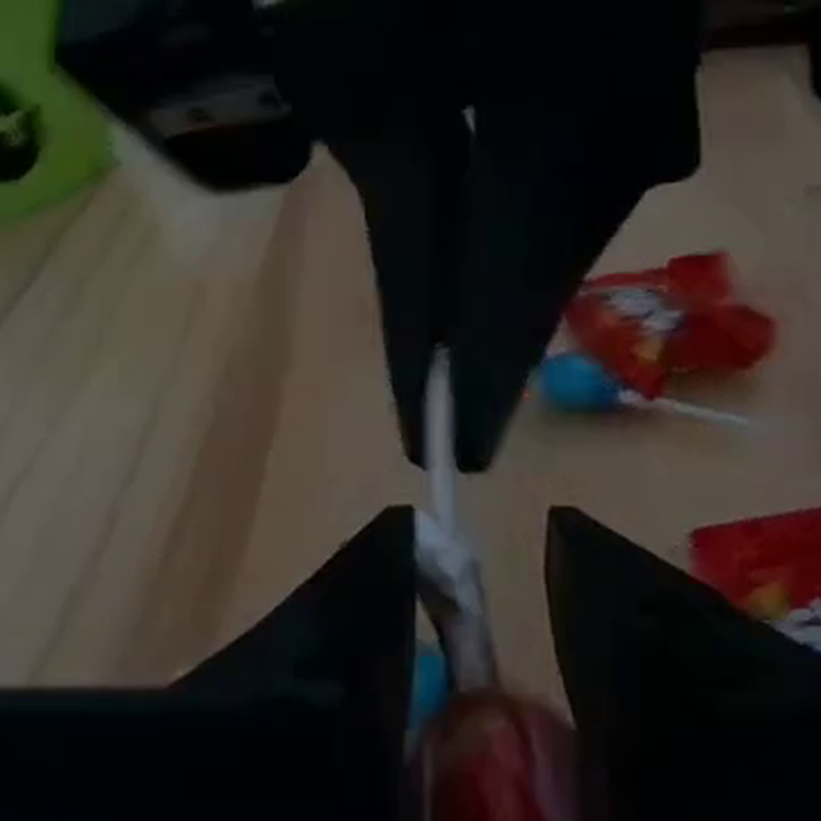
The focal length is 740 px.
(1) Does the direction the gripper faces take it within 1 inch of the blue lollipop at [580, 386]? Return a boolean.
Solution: false
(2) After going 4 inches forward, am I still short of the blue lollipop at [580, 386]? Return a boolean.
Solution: true
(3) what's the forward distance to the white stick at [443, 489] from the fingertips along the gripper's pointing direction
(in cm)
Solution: For the fingertips to be even with the white stick at [443, 489], the arm must advance 0.6 centimeters.
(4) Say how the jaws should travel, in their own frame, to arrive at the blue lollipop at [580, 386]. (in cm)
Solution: The TCP reaches the blue lollipop at [580, 386] after a tool-frame translation of 4.2 centimeters to the right, 2.1 centimeters down and 14.5 centimeters forward.
